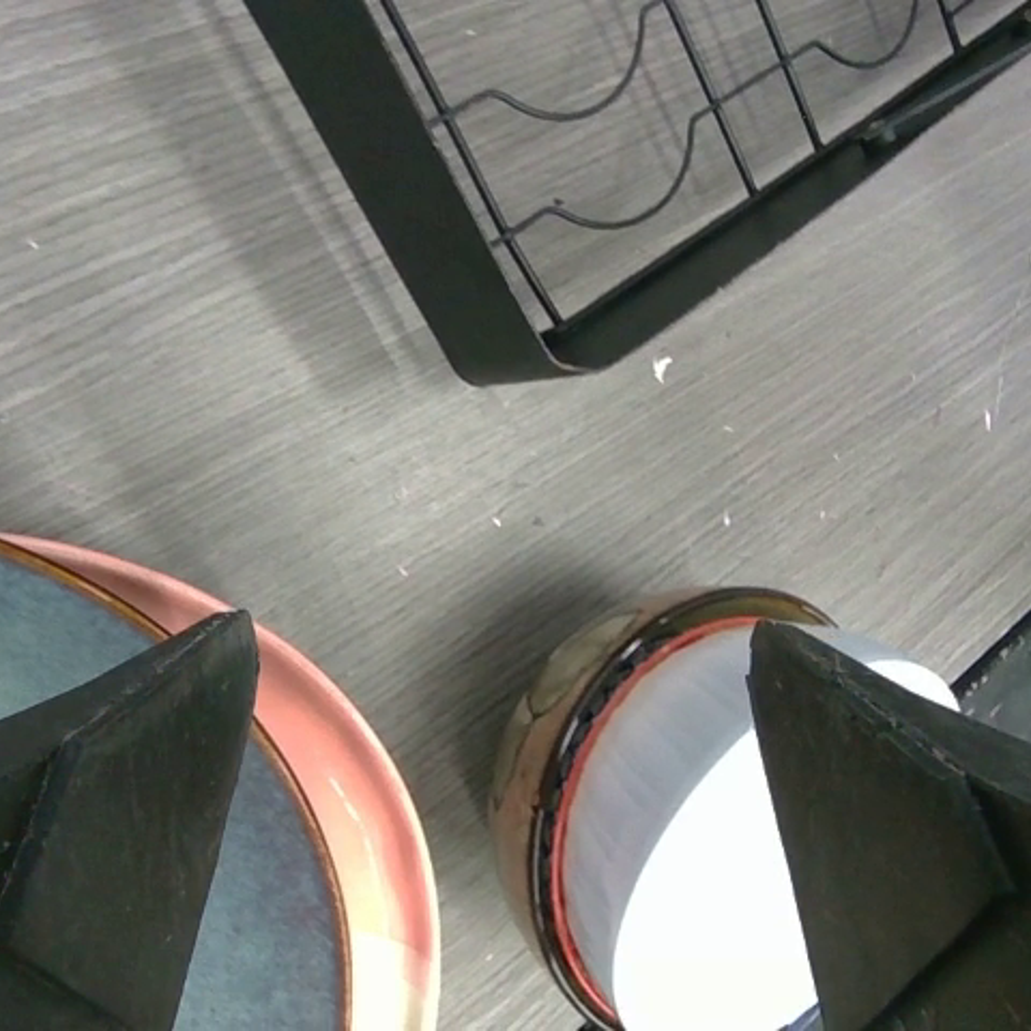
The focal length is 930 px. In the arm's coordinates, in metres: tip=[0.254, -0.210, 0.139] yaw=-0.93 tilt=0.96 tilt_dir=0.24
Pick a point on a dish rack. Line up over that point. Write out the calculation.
Dish rack: at (791, 112)
Spot straight below the gripper: (282, 577)
Gap right in the image ≈ 0.167 m
Gap up in the image ≈ 0.154 m
Image right, in the arm's axes = (cos(yaw), sin(yaw)) = (cos(-0.93), sin(-0.93)) = (0.598, -0.802)
Image up, in the arm's axes = (-sin(yaw), cos(yaw)) = (0.802, 0.598)
Move = gap right × image right + gap up × image up = 0.167 × (0.598, -0.802) + 0.154 × (0.802, 0.598) = (0.223, -0.042) m
New position = tip + move = (0.254, -0.210) + (0.223, -0.042) = (0.477, -0.252) m
Distance to move = √(0.223² + (-0.042)²) = 0.227 m
Lined up already (within 0.02 m)? 0.227 ≥ 0.02, so no
